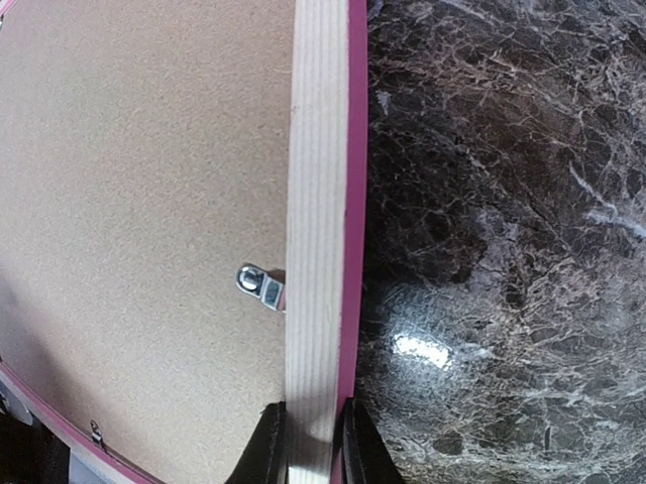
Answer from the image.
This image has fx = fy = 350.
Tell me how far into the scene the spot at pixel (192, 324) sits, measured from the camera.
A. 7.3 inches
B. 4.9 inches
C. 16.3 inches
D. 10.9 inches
B
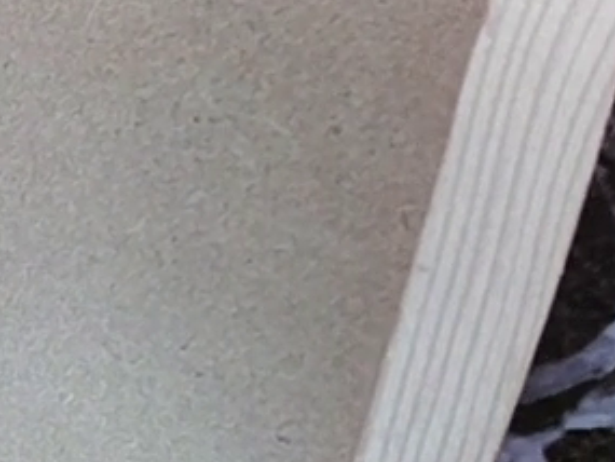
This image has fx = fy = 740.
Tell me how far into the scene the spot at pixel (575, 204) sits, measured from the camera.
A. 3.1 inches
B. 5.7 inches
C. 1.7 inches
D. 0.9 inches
A
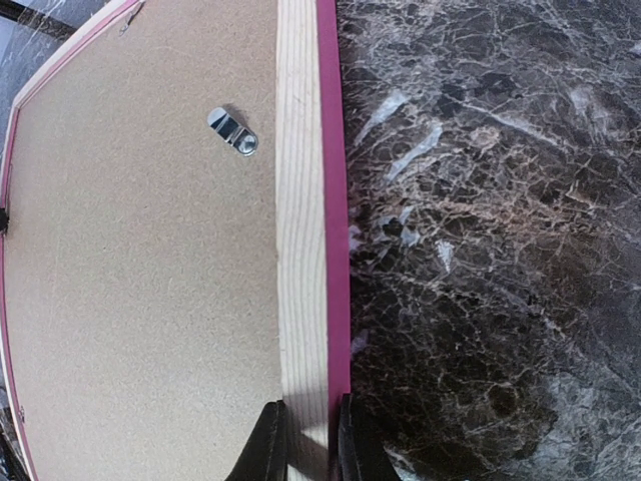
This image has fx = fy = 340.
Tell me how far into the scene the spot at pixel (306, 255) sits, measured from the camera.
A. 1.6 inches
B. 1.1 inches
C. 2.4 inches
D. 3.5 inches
D
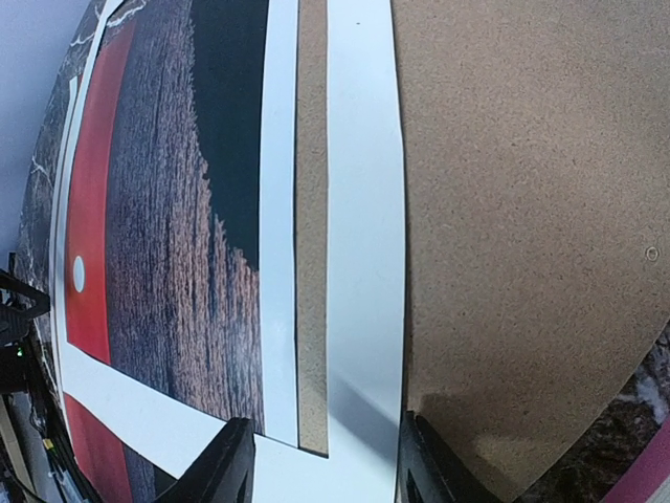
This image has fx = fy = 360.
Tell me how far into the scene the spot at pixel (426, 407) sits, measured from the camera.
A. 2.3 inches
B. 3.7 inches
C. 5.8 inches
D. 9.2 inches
B
